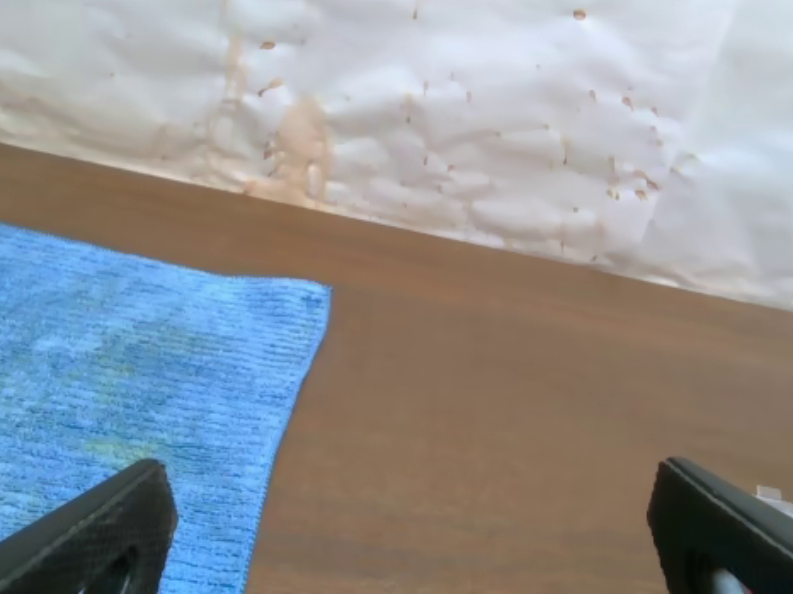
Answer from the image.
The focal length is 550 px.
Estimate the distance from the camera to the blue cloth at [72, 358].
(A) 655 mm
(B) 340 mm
B
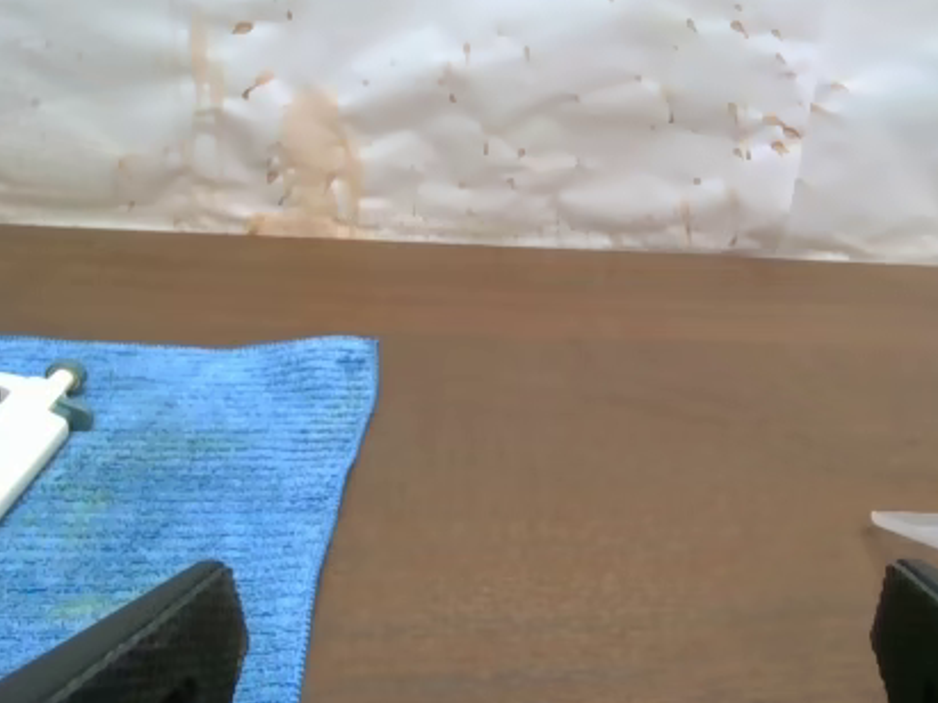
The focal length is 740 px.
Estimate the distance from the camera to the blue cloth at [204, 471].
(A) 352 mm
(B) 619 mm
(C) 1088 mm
A
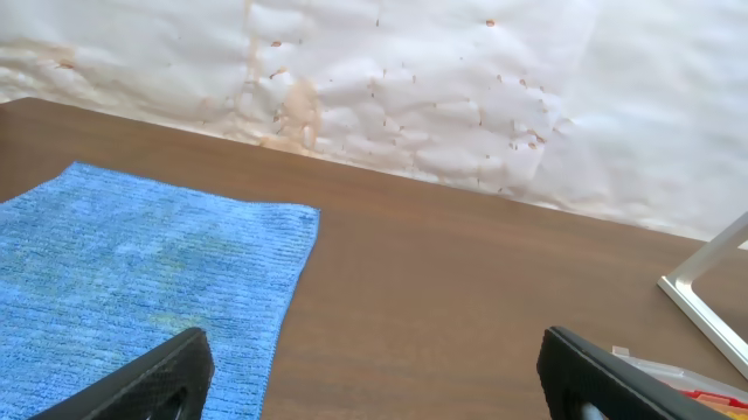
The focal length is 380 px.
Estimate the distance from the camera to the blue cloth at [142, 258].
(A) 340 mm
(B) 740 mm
A
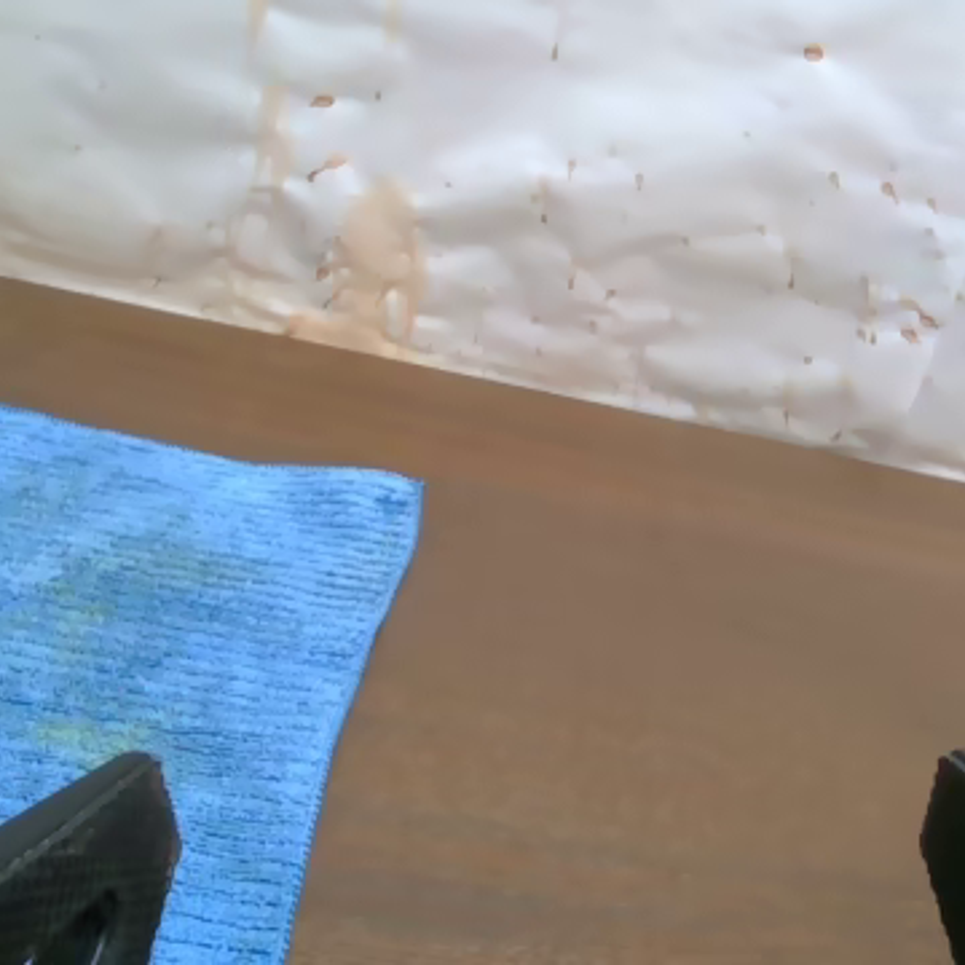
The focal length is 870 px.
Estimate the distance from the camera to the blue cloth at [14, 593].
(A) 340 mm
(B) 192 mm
A
